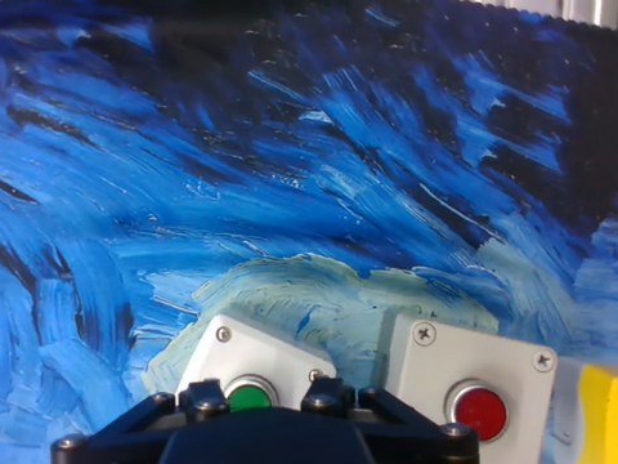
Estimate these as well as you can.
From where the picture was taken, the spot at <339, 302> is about 36.5 centimetres away.
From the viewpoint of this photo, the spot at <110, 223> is 36.0 centimetres away.
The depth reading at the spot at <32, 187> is 36.0 centimetres.
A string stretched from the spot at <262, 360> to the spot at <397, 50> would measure 21.4 centimetres.
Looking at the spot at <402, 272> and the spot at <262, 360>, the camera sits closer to the spot at <262, 360>.
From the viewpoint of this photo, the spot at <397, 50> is 37.6 centimetres away.
